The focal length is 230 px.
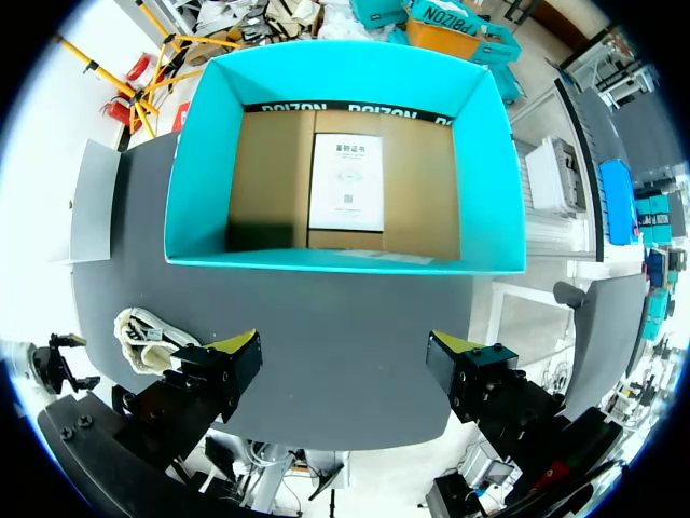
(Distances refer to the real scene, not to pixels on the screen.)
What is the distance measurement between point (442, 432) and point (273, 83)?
738mm

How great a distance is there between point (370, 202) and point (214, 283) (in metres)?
0.30

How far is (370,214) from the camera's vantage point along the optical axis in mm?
344

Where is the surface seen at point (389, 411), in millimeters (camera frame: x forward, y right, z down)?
(354, 83, 296)

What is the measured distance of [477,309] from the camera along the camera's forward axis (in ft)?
3.22

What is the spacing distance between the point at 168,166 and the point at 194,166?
22.5cm

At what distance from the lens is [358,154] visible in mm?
344

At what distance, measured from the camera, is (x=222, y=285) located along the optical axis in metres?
0.35

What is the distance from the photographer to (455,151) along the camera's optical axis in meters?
0.34

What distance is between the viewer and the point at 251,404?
1.147 feet

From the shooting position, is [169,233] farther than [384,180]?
No

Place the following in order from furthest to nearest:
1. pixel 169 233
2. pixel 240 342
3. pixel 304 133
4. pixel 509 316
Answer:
pixel 509 316 → pixel 304 133 → pixel 169 233 → pixel 240 342

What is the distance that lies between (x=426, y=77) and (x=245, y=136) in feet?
1.03

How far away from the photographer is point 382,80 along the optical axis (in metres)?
0.26

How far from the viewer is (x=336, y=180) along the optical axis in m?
0.34

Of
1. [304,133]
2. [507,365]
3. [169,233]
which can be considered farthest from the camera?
[304,133]

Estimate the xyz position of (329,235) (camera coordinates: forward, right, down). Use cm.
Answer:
(34.4, -2.5, -3.1)

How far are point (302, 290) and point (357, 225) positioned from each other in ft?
0.43

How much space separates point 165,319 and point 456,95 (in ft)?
2.20

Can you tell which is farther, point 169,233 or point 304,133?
point 304,133

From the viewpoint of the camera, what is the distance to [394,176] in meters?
0.34

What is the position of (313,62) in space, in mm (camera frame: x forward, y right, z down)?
(226, -45, -266)

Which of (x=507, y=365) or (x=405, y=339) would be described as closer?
(x=507, y=365)
